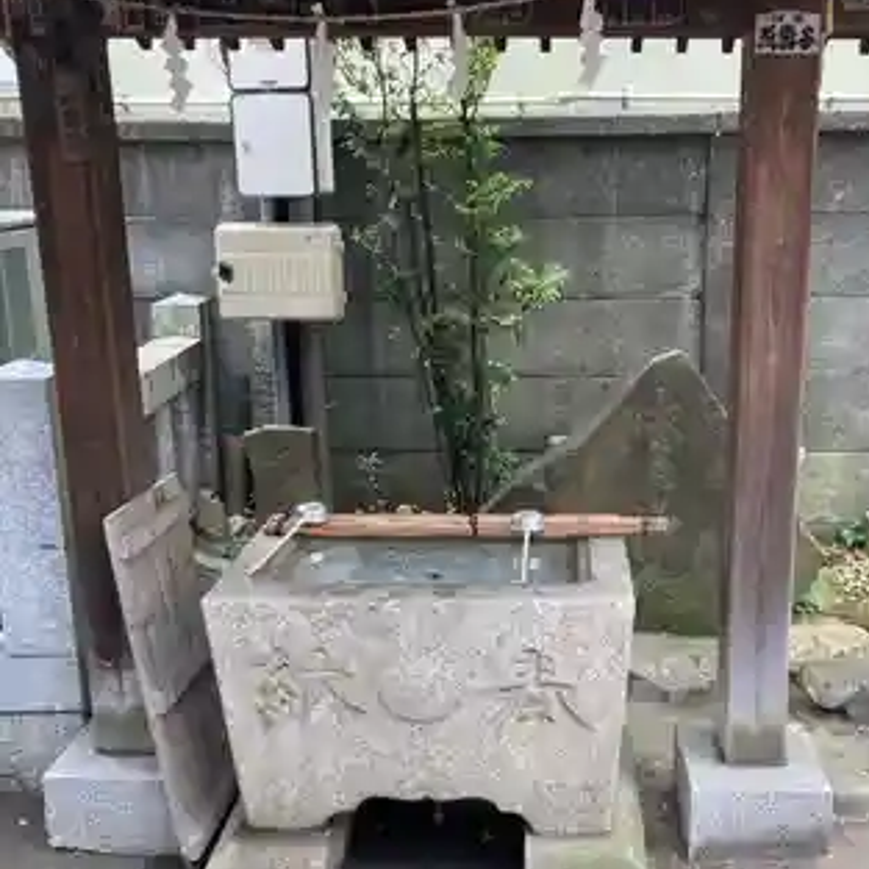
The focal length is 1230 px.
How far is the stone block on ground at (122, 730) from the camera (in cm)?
451.2
